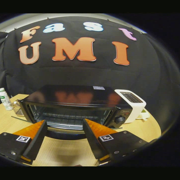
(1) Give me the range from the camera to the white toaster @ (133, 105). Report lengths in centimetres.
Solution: 30 centimetres.
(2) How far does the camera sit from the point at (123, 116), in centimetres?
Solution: 22 centimetres.
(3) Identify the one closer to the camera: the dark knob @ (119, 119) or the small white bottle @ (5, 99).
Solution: The dark knob.
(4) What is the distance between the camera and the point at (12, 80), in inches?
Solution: 27 inches.
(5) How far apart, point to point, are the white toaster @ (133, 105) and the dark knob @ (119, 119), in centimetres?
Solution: 13 centimetres.
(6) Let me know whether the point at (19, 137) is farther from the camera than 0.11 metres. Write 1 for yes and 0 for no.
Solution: 0
